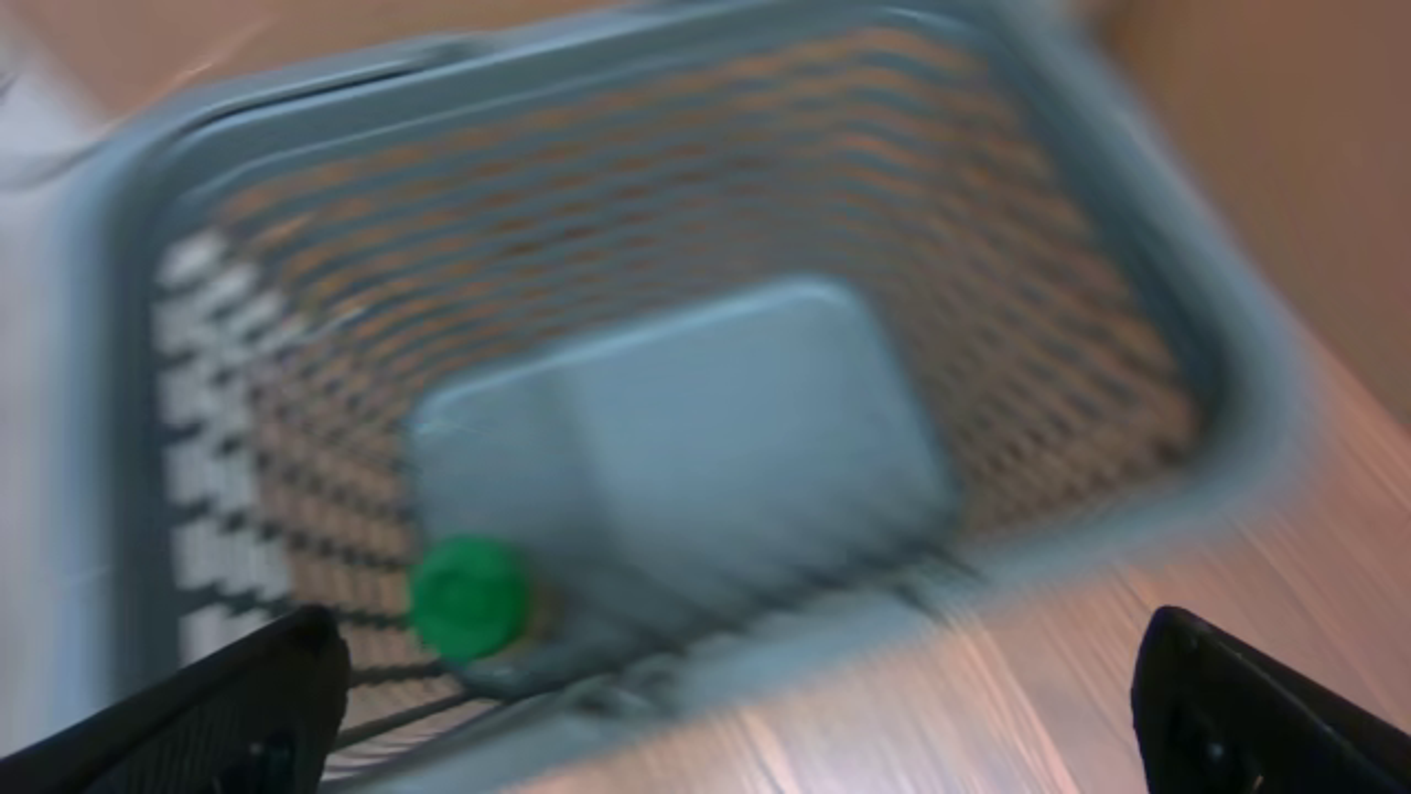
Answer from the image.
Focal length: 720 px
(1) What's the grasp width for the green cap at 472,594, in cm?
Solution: 6.5 cm or so.
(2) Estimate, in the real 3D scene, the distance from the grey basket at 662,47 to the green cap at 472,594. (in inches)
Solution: Somewhere around 11.6 in.
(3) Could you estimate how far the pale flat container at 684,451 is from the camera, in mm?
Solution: About 506 mm.
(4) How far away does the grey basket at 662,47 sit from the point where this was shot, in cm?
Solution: Somewhere near 34.0 cm.
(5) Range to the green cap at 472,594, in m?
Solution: Depth: 0.385 m.
